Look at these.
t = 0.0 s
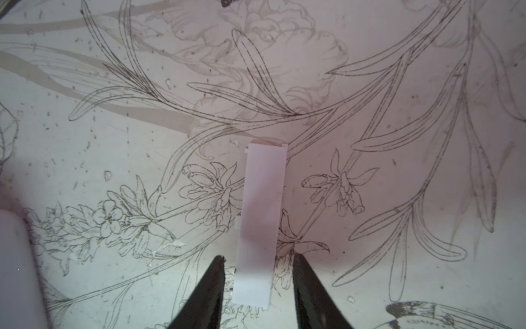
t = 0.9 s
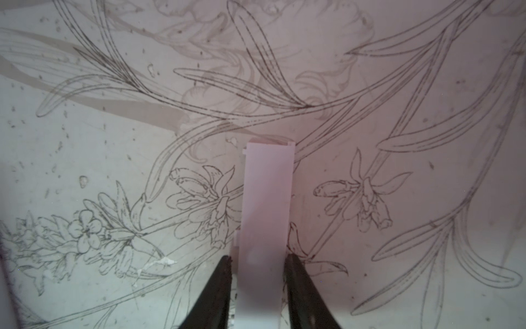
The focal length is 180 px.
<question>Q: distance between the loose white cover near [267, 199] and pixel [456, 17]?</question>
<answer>Roughly 4.7 inches</answer>
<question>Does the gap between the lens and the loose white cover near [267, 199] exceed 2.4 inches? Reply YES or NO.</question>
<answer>YES</answer>
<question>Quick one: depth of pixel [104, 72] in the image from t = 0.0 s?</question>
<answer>Roughly 4.7 inches</answer>
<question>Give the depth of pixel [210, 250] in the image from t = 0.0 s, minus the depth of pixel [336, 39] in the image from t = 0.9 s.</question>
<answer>1.2 inches</answer>
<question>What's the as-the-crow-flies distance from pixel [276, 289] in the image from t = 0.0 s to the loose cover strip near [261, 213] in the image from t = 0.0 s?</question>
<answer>Roughly 1.8 inches</answer>
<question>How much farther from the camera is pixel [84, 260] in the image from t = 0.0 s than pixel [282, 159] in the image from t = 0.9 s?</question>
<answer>1.3 inches</answer>
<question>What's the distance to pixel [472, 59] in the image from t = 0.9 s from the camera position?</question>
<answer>Roughly 3.4 inches</answer>
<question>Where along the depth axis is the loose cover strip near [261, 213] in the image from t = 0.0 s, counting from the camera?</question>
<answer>Roughly 4.6 inches</answer>
